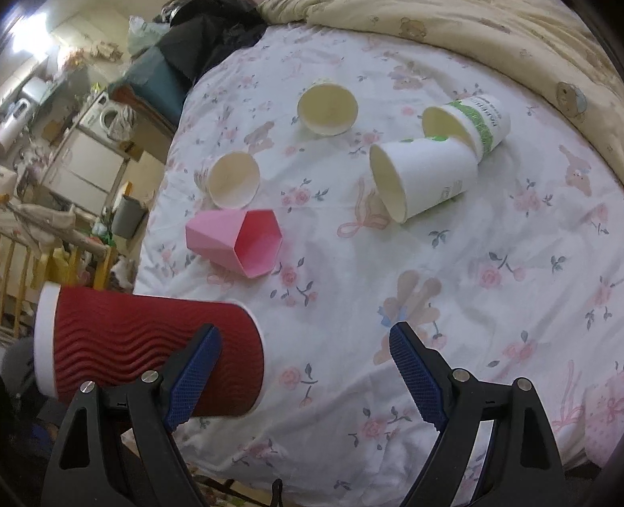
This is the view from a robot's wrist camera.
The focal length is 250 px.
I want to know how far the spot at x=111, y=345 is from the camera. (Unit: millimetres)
It's about 77mm away.
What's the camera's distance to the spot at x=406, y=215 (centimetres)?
The camera is 18.0cm from the spot at x=406, y=215.
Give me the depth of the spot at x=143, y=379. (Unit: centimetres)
I'd estimate 6.3cm.
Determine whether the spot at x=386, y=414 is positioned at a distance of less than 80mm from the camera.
no
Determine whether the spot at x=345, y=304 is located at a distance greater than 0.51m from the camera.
no
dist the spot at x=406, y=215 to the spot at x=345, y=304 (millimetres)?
The distance is about 89mm.
